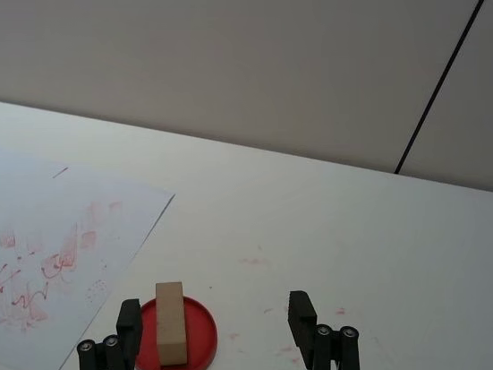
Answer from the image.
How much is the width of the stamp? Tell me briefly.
About 2 cm, judging by the image.

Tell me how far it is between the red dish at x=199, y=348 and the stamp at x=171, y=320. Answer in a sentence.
That's roughly 4 cm.

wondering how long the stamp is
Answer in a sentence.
I'd say 6 cm.

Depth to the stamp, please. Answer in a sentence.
It's roughly 24 cm from the lens.

